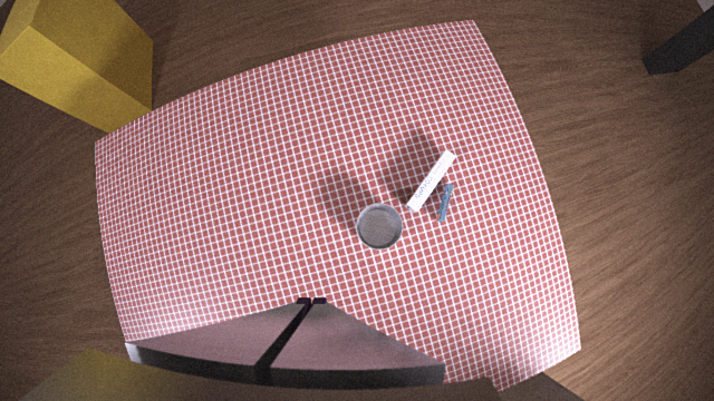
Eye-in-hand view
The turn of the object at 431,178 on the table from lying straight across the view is 53°.
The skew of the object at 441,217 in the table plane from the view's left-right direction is 72°.
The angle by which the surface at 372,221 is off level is 0°.
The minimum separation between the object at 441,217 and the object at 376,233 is 61 millimeters.
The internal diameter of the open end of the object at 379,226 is 65 millimeters.
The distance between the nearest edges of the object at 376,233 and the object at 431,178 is 20 millimeters.
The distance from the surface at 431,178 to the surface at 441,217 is 62 millimeters.
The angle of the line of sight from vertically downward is 8°.
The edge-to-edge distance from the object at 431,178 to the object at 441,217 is 16 millimeters.
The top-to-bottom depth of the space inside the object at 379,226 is 42 millimeters.
